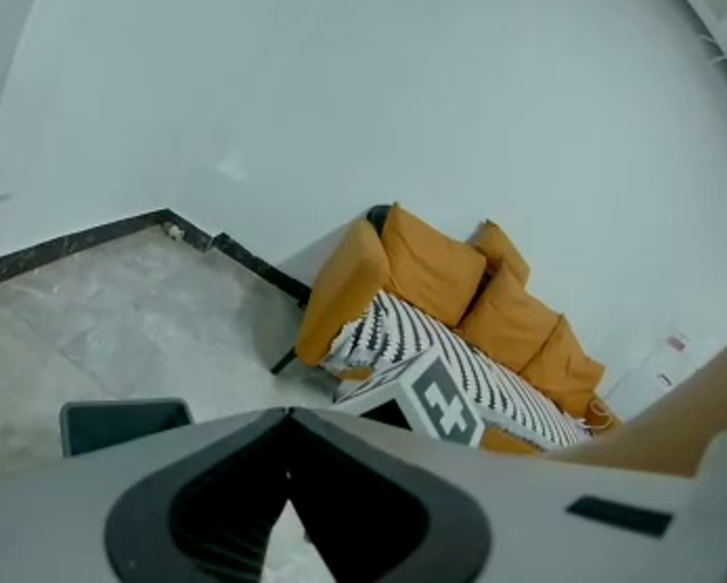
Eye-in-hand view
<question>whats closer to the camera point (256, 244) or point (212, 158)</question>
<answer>point (212, 158)</answer>
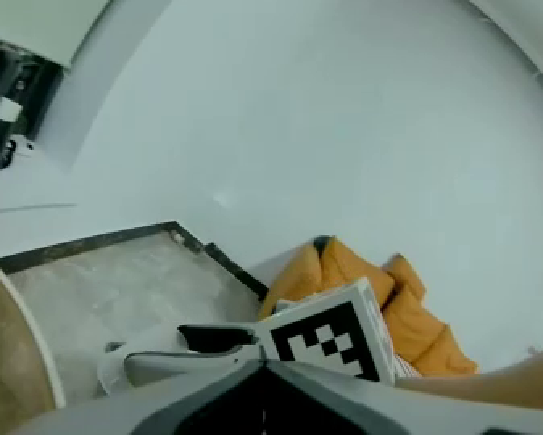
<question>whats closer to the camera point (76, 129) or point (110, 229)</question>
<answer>point (76, 129)</answer>
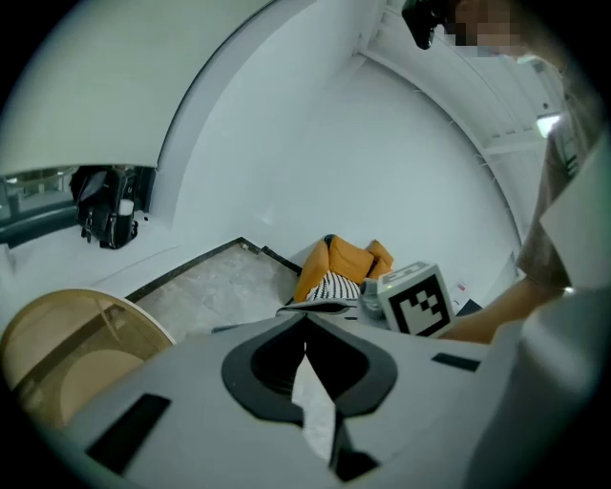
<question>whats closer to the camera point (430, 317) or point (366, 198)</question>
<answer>point (430, 317)</answer>
